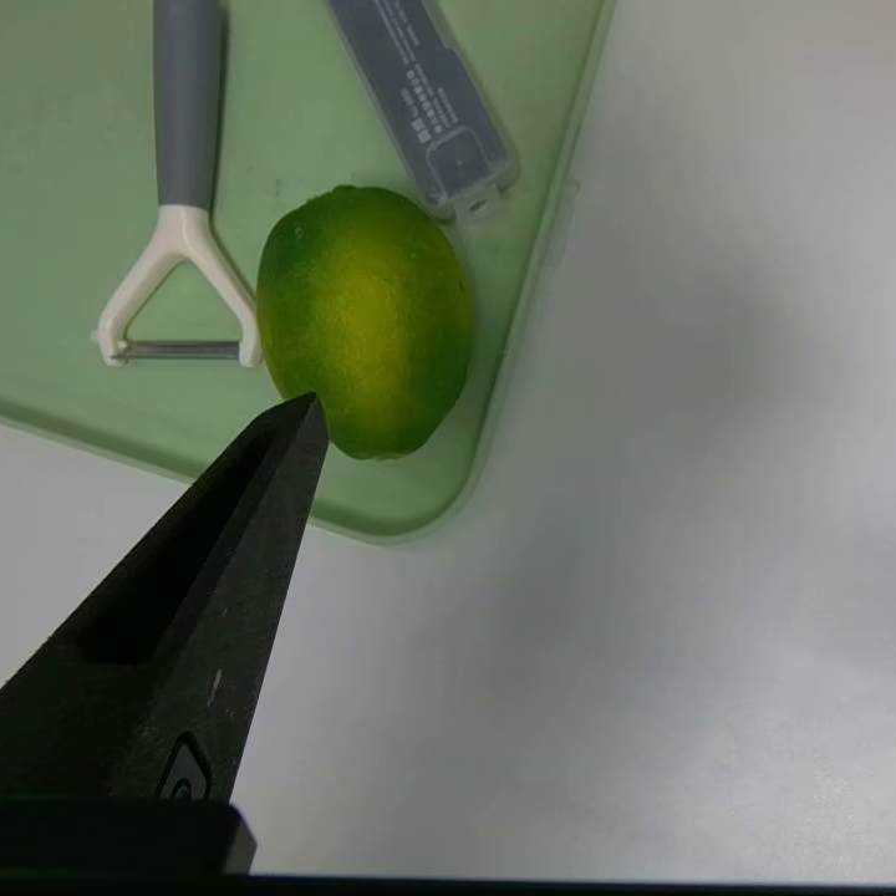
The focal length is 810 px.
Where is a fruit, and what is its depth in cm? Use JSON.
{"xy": [364, 303], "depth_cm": 22.9}
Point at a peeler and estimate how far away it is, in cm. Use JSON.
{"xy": [192, 169], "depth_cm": 29.3}
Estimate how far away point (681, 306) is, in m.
0.275
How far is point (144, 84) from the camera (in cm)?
31.4
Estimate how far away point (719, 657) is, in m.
0.267
